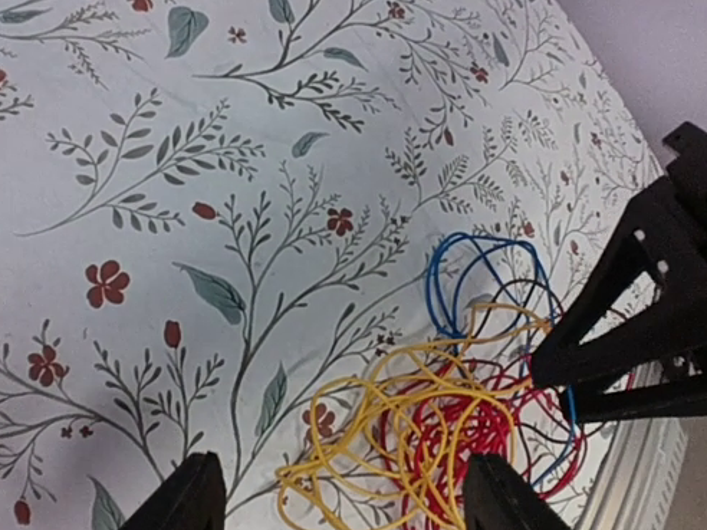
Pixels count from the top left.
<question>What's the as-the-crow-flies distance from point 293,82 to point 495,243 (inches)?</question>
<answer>approximately 5.7 in</answer>
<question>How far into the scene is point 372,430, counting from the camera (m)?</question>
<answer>approximately 0.200 m</answer>
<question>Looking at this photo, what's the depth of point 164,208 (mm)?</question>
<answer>approximately 174 mm</answer>
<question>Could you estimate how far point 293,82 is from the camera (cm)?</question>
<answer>approximately 22.3 cm</answer>
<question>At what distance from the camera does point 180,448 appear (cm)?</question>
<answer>approximately 15.5 cm</answer>
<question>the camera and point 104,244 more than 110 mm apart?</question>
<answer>yes</answer>
